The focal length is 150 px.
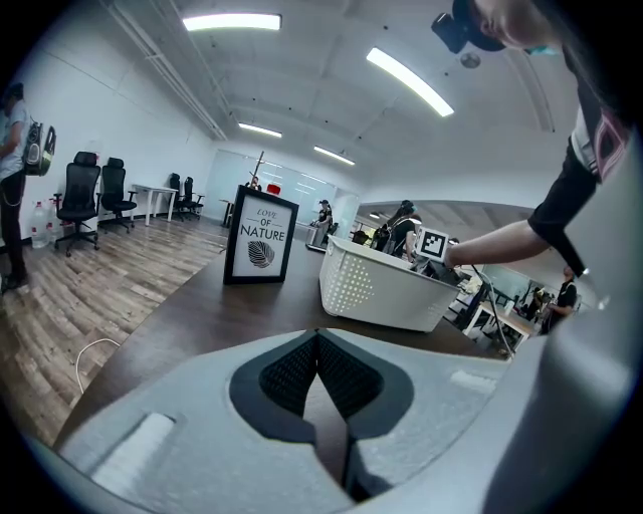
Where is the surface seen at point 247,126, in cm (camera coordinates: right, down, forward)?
(-196.2, -358.2, 327.9)

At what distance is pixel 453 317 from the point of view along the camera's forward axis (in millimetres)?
2297

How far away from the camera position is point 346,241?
512mm

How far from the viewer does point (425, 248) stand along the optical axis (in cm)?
31.3

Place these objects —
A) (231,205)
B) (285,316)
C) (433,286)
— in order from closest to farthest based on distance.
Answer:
(285,316) < (433,286) < (231,205)

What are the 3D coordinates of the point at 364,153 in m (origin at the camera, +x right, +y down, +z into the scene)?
(1.422, -3.144, 4.073)

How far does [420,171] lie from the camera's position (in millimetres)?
2922

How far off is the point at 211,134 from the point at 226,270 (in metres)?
5.98

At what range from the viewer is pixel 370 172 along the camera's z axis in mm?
4977

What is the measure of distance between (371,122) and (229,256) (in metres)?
4.18

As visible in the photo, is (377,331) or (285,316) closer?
(285,316)

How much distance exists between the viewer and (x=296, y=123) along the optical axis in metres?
3.66

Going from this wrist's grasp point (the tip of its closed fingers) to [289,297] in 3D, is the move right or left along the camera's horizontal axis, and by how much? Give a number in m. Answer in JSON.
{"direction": "left", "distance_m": 0.071}

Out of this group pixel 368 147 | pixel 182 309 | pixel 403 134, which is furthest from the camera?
pixel 368 147

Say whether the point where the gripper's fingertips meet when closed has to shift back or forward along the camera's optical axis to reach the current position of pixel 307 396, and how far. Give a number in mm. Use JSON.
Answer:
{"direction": "forward", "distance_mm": 20}

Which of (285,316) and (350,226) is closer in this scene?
(285,316)

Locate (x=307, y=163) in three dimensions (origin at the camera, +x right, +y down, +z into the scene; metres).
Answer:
(-0.340, -3.115, 4.694)

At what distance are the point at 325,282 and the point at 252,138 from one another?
5.90 meters

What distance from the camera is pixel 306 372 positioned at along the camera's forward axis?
8.7 centimetres

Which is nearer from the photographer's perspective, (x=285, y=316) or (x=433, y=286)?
(x=285, y=316)

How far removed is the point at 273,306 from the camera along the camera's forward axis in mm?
281

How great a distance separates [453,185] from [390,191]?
1.94m

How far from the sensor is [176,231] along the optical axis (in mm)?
2426

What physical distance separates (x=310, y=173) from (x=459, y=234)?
5.04 meters

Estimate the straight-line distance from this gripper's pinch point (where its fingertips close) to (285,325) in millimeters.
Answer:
158

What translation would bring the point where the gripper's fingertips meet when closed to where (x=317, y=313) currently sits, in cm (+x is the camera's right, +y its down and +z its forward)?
(-0.8, 7.0, 19.6)

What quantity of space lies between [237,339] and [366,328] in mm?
248
